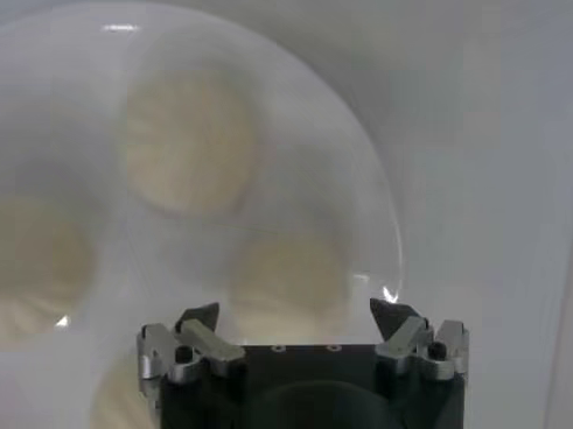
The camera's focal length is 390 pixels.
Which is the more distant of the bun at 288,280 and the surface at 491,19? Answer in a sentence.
The surface at 491,19, it's more distant.
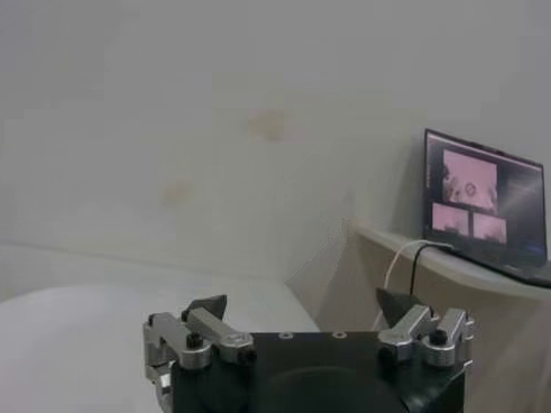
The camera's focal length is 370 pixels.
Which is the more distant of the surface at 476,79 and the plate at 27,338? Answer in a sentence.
The surface at 476,79, it's more distant.
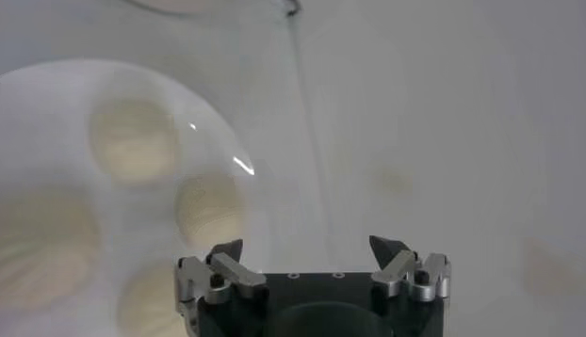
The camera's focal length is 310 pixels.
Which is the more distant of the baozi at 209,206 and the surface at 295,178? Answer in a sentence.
The surface at 295,178, it's more distant.
